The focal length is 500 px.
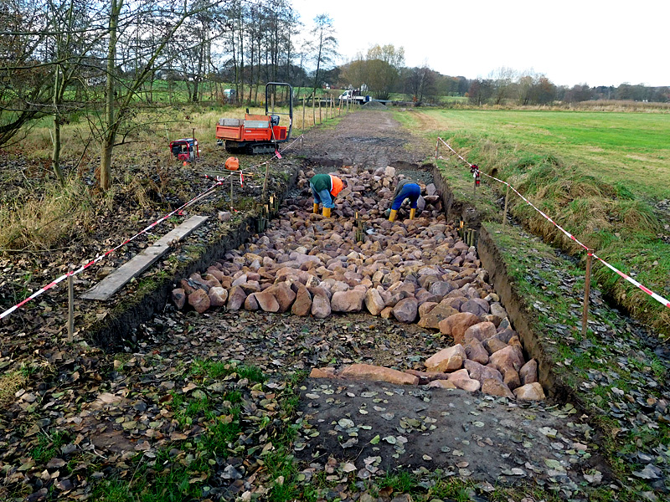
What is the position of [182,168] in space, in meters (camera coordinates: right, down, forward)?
(-3.92, -2.13, 12.86)

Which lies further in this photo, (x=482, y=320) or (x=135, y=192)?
(x=135, y=192)

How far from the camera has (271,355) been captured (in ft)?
18.5

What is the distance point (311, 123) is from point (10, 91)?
23.2m

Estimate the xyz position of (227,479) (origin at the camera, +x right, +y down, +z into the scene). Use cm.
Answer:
(-75, 160, 348)

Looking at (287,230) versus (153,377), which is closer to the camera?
(153,377)

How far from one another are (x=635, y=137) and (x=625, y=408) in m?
23.9

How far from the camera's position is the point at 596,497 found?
11.2 feet

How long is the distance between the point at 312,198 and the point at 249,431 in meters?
10.6

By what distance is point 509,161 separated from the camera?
13938 mm

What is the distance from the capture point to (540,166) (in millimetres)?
11789

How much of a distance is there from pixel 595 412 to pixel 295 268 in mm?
5506

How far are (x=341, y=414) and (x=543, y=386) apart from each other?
2.26m

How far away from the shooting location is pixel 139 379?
4598mm

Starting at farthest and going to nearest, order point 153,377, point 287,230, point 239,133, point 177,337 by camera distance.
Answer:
point 239,133, point 287,230, point 177,337, point 153,377

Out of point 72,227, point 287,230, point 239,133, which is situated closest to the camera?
point 72,227

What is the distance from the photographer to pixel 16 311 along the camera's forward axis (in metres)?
5.27

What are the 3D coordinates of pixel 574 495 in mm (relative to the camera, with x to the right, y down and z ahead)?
(1654, 1688, 3438)

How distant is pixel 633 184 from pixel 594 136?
46.5 ft

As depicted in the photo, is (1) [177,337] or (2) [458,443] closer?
(2) [458,443]

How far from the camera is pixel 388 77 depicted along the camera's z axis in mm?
72688

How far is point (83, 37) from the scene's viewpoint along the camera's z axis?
23.2 feet

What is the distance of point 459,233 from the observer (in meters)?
11.2
